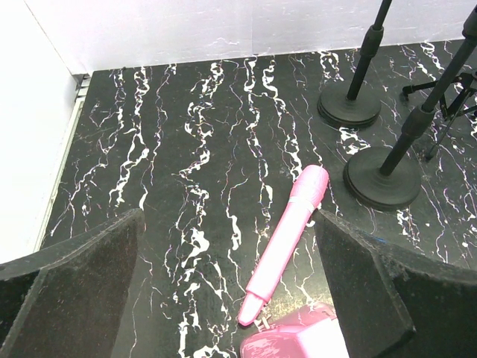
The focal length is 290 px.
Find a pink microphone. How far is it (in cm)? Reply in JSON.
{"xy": [307, 194], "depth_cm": 40.0}
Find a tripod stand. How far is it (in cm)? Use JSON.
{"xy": [456, 108], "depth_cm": 46.3}
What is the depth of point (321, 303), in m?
0.362
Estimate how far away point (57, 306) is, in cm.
7.6
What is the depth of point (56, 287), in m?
0.075
